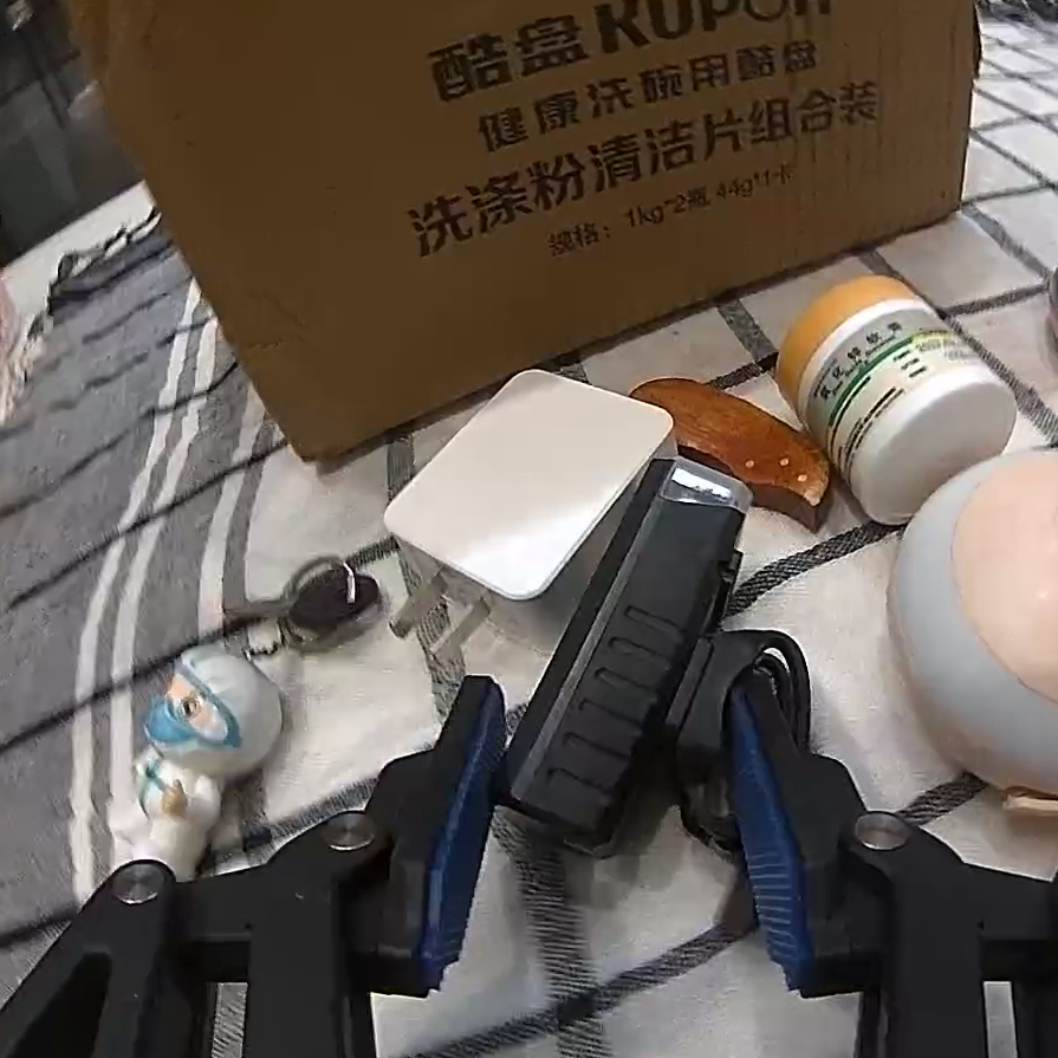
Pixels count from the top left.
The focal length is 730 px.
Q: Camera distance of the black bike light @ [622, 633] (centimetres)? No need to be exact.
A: 11cm
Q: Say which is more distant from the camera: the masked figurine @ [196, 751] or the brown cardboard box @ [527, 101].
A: the brown cardboard box
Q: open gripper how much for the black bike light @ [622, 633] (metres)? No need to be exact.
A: 0.02m
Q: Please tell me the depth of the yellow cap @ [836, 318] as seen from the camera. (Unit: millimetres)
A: 140mm
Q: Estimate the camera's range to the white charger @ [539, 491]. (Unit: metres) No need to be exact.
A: 0.14m
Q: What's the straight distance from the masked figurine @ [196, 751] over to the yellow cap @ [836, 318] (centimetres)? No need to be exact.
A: 15cm
